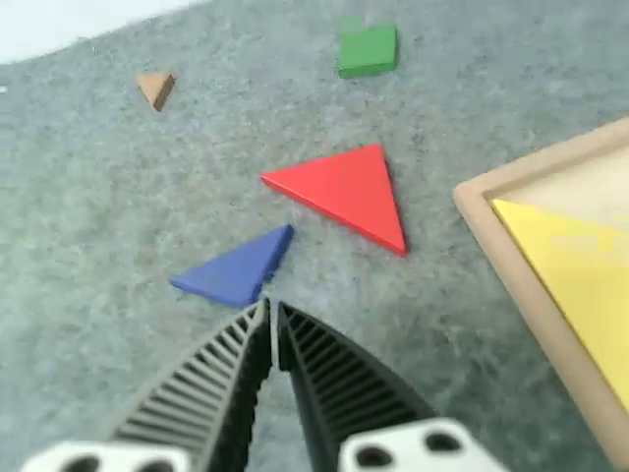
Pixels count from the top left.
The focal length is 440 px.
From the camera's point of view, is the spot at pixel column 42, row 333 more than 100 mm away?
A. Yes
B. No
A
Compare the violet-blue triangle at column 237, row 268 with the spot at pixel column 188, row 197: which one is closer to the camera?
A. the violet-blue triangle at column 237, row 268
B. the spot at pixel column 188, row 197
A
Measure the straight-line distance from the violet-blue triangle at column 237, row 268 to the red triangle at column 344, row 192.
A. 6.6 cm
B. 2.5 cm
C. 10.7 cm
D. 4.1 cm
A
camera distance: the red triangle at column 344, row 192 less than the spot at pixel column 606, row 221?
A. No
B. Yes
A
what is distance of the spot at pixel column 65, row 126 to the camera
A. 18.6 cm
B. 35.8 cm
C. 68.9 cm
B
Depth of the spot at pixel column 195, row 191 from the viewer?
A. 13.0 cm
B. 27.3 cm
B
